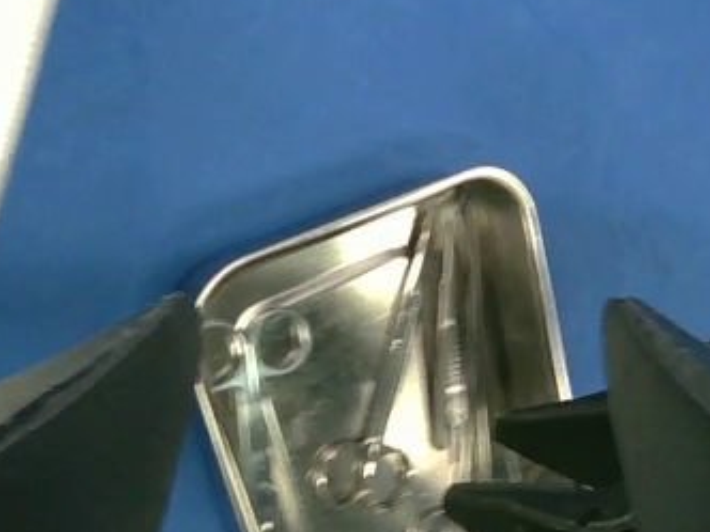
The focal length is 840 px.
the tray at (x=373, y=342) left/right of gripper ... left
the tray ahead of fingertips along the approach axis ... 10.9cm
